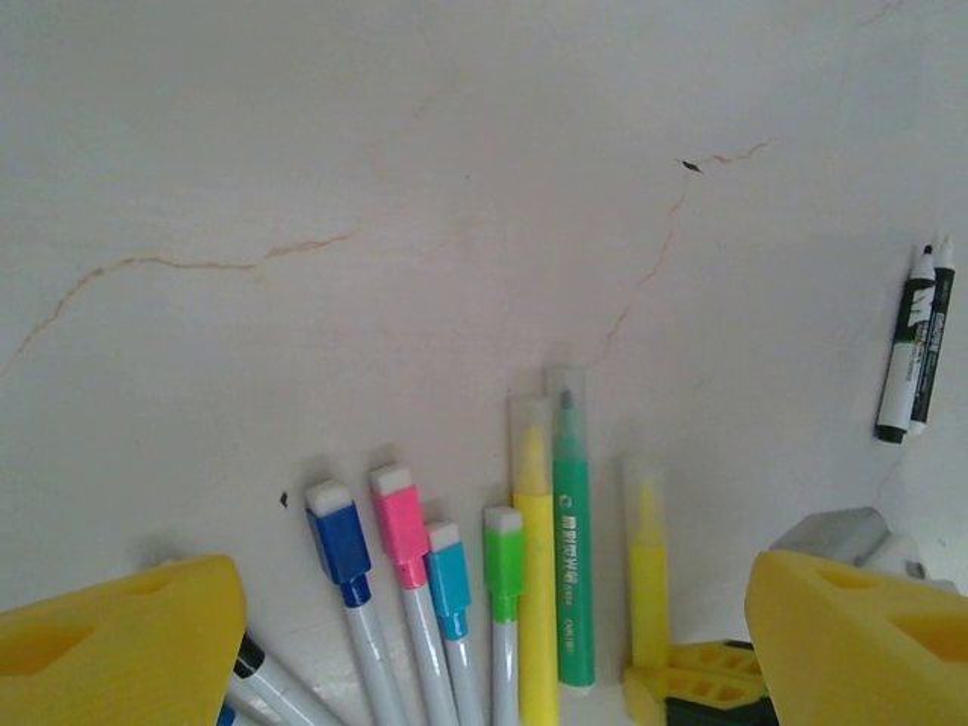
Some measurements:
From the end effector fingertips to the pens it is 14 cm.
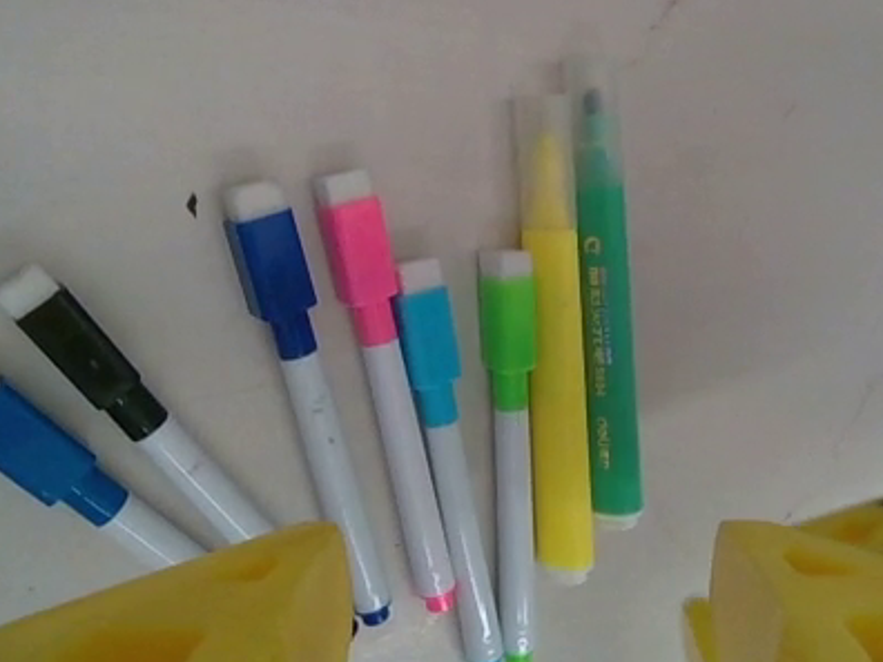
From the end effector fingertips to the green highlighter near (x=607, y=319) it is 15 cm.
